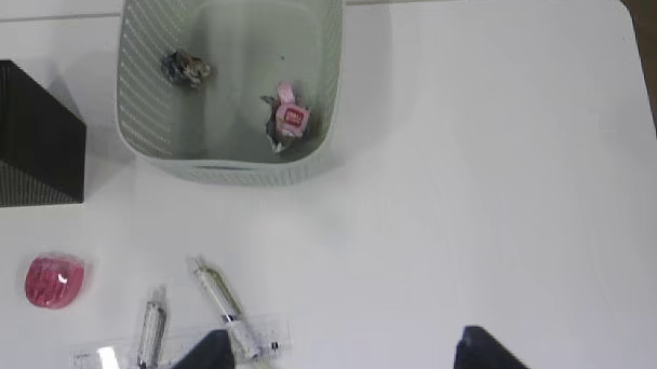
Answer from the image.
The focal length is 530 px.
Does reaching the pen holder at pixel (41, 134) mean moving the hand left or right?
Left
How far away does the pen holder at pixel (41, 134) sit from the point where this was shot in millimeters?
380 mm
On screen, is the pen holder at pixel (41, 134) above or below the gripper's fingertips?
Above
